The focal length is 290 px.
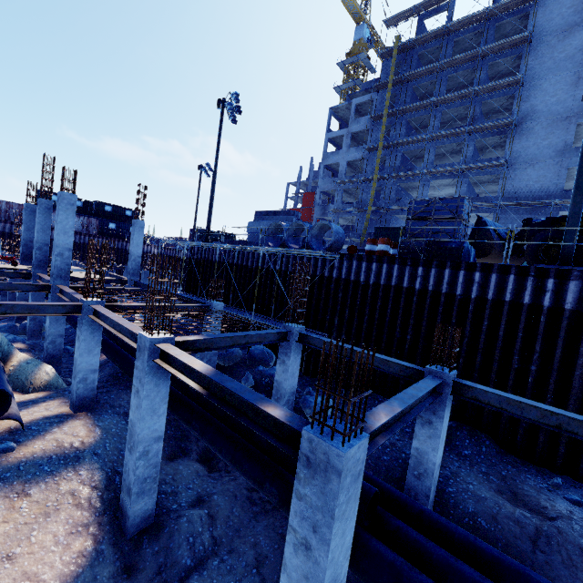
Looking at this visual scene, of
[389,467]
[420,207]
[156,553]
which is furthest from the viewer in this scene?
[420,207]

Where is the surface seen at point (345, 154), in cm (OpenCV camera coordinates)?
(784, -1983, 4216)

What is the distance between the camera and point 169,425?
11203 mm

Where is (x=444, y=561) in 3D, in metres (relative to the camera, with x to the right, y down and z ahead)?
(2.74, 4.82, 5.20)

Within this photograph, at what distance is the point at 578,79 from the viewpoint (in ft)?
86.8

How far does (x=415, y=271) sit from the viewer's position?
39.6ft

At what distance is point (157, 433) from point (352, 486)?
5306 mm

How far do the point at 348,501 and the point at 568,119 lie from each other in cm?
3863

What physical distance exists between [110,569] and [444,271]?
507 inches

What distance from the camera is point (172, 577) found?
6.23 meters

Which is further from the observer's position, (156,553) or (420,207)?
(420,207)

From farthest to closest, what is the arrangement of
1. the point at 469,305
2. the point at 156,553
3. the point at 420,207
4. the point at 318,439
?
the point at 420,207 → the point at 469,305 → the point at 156,553 → the point at 318,439

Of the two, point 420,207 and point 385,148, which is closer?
point 420,207

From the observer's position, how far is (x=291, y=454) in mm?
3871

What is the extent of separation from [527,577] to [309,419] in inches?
253

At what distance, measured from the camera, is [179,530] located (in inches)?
273

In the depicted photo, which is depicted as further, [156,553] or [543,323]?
[543,323]

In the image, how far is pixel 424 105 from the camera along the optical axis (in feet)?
112

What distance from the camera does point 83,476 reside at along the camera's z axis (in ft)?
25.0

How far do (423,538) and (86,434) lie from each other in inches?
371

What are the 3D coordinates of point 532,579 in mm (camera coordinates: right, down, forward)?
(4204, 5030, 5086)

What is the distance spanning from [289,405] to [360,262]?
7.16 m

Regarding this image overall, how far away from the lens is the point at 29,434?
840cm
